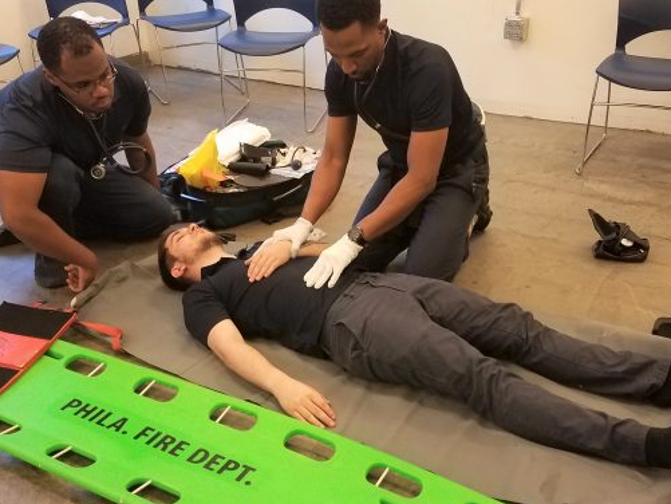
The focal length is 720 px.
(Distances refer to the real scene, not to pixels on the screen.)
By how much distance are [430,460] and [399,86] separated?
1096mm

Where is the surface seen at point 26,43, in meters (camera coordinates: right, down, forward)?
(-1.97, -1.32, 4.53)

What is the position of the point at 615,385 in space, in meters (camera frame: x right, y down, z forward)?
(0.71, 0.34, 1.83)

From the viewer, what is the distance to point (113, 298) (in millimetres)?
2388

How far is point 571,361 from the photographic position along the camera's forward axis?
6.08 feet

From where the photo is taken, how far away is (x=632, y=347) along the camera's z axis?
6.57 feet

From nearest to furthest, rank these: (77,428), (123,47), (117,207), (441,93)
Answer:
(77,428) < (441,93) < (117,207) < (123,47)

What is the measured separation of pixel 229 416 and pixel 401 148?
1.05m

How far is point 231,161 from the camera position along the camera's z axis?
2.98 meters

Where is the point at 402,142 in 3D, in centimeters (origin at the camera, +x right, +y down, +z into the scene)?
(22, -36, 236)

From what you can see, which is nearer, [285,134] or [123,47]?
[285,134]

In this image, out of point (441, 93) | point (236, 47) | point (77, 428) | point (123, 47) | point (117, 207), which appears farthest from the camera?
point (123, 47)

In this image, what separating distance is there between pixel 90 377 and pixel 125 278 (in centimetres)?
55

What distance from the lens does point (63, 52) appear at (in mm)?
2014

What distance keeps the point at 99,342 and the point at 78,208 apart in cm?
73

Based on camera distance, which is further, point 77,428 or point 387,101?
point 387,101

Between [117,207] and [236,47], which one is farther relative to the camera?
[236,47]

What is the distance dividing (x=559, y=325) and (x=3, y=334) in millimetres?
1659

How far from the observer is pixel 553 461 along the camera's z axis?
1.66 metres

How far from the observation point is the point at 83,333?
2283 millimetres

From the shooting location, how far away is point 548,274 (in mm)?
2552

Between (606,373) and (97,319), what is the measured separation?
60.3 inches

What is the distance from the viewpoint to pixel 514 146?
12.0 ft
